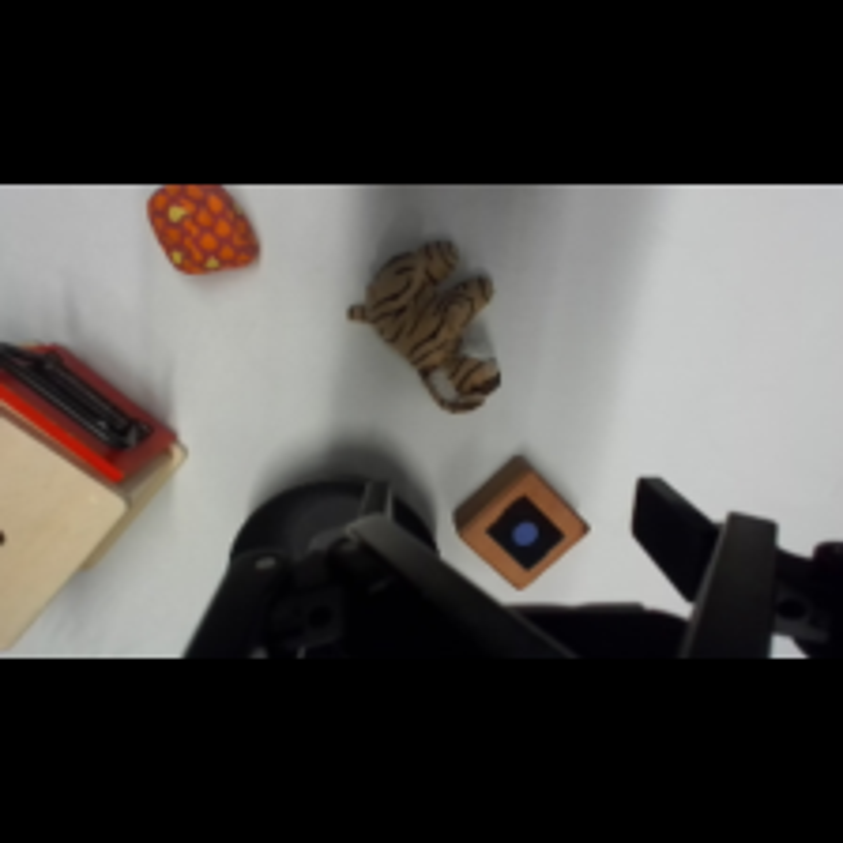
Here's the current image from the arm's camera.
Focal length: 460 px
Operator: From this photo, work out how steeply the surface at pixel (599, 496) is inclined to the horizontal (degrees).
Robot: 0 degrees.
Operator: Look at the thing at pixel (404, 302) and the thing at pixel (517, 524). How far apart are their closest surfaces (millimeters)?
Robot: 77 mm.
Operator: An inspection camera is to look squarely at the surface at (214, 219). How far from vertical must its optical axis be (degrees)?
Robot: 26 degrees.
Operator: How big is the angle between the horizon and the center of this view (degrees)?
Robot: 76 degrees.
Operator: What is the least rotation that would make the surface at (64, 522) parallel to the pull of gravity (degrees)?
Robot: 90 degrees.
